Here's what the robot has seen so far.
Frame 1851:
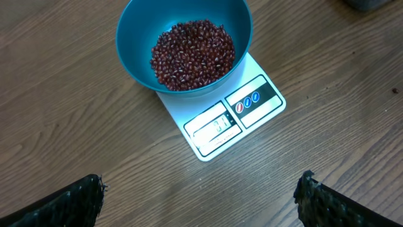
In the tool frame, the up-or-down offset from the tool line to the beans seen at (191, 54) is 2 cm up.
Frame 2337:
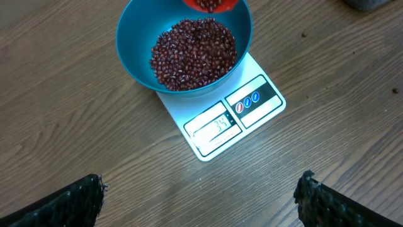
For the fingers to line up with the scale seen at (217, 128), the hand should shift 2 cm right.
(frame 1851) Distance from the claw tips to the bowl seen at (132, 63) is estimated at 22 cm.
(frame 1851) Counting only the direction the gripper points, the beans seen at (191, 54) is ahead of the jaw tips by 23 cm.
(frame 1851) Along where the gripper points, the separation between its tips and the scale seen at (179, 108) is 21 cm.
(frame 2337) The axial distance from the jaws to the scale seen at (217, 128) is 19 cm.
